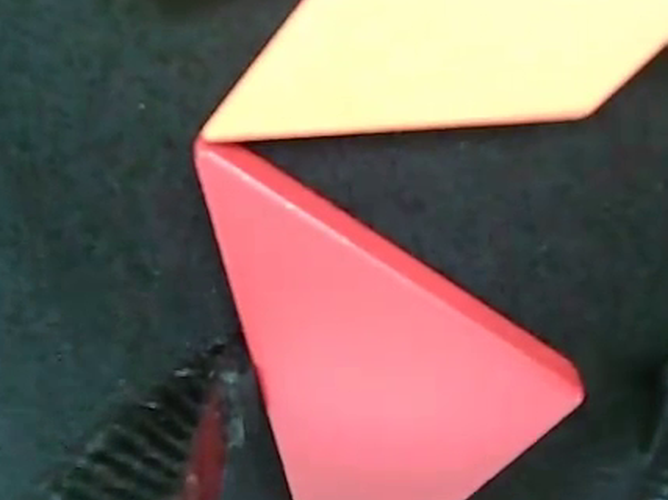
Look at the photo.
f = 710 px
Estimate the camera's range to the orange parallelogram located at [499, 19]. [inches] Return JSON. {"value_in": 3.3}
Tell me the distance from the camera to point [430, 408]. [inches] Return JSON. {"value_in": 4.4}
Straight-line distance, the red triangle located at [390, 410] to point [190, 0], in inches? Return JSON. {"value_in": 2.7}
Roughly how far is the orange parallelogram located at [499, 19] from point [393, 75] in the actual scene, in inches? Return JSON. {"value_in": 0.5}
What's the depth of point [393, 75] in this frame, in inches? Return JSON. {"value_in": 3.5}
Along the viewing direction, how far away is point [664, 341], in inches? Return JSON. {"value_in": 4.5}
depth of the red triangle located at [390, 410]
[inches] Return JSON. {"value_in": 4.5}
the depth at point [190, 0], in inches? Return JSON. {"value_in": 3.5}
